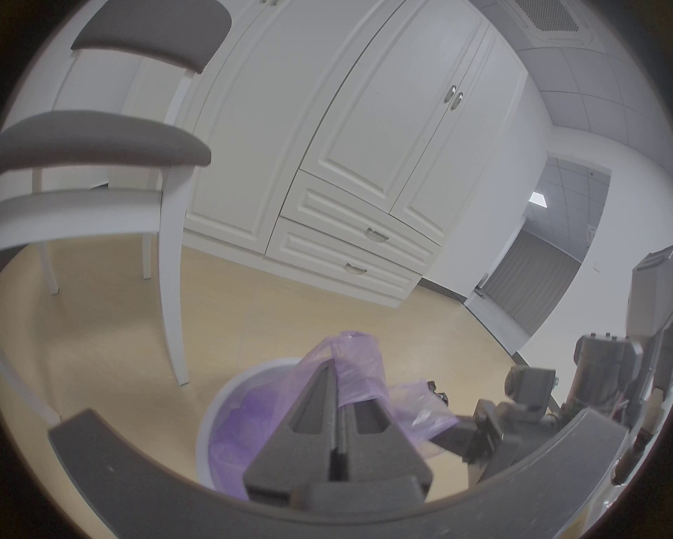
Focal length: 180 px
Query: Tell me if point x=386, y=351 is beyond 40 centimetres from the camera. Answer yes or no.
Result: Yes
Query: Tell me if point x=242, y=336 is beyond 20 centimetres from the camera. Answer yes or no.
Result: Yes
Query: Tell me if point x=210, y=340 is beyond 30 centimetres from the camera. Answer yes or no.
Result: Yes
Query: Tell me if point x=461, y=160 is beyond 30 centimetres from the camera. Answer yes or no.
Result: Yes
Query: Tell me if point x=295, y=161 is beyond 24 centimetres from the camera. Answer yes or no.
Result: Yes
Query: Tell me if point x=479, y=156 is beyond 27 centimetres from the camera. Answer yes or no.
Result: Yes
